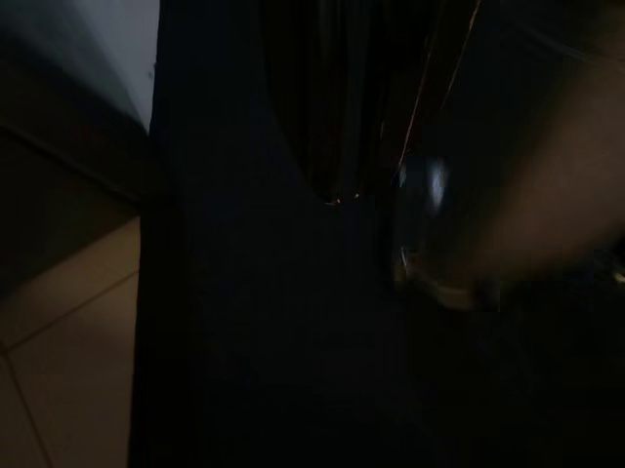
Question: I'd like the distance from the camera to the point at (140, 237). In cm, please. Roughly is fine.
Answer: Around 77 centimeters

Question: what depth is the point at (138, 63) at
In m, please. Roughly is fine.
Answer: Around 0.83 meters

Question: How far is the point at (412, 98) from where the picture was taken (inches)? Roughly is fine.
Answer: Around 3 inches

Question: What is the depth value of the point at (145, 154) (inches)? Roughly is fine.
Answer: Around 31 inches

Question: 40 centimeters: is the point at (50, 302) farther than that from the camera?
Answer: Yes

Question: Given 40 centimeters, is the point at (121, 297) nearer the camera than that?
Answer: No

